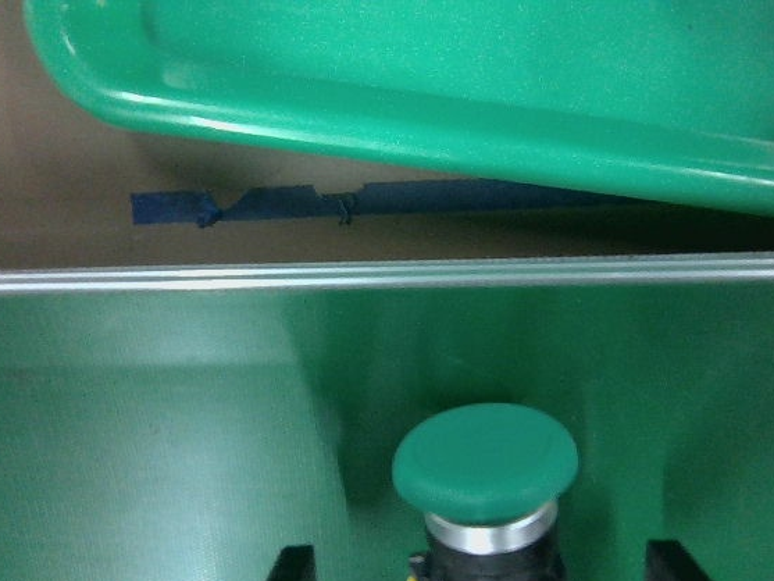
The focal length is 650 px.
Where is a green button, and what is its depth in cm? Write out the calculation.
Pixel: (487, 462)
Edge pixels: (394, 468), (577, 458)
Size in pixels = √((577 − 394)² + (468 − 458)²) = 183 px
Real size ≈ 4.0 cm
Distance from the camera = focal length × real size ÷ size in pixels = 650 × 4.0 ÷ 183 = 14.2 cm
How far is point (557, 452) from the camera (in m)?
0.14
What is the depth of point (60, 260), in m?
0.21
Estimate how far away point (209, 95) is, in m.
0.18
